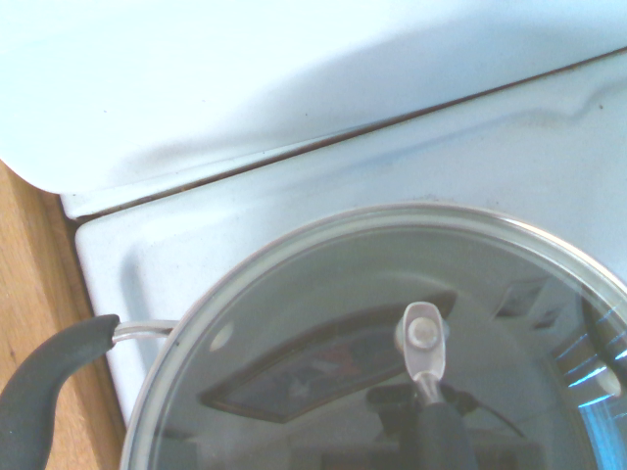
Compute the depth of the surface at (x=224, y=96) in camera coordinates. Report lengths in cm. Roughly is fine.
approximately 23 centimetres
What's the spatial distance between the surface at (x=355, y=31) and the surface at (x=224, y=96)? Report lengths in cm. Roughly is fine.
approximately 5 centimetres
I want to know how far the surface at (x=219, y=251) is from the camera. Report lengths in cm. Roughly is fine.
approximately 28 centimetres
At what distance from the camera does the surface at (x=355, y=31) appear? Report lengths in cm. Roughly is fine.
approximately 22 centimetres
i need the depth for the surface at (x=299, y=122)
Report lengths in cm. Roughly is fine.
approximately 26 centimetres
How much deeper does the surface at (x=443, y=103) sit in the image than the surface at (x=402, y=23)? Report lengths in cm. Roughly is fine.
approximately 6 centimetres
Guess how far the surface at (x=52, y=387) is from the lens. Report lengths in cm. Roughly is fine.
approximately 16 centimetres
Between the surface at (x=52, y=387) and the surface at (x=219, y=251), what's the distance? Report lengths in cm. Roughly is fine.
approximately 12 centimetres
